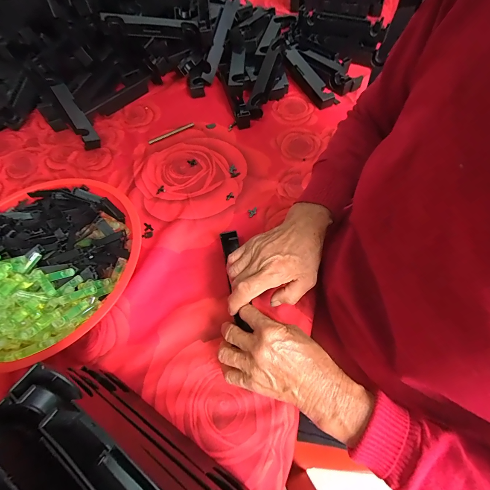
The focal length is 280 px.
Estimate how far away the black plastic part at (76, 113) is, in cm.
54.4
